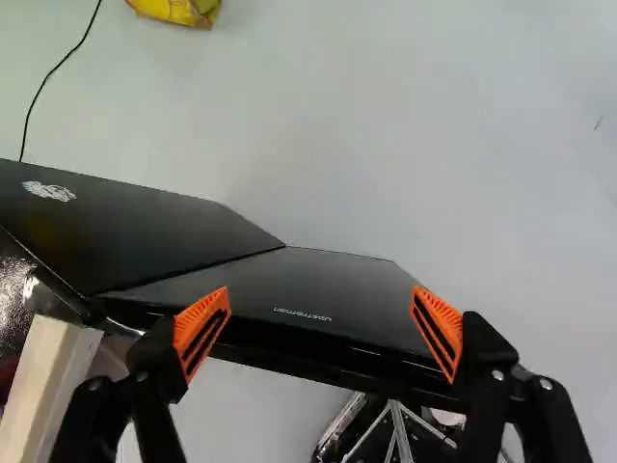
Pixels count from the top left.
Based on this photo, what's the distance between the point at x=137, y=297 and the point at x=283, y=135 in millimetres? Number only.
928
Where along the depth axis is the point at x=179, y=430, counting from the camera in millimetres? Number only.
1145
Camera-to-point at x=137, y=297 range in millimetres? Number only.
263
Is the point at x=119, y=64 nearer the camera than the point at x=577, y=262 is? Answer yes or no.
No.
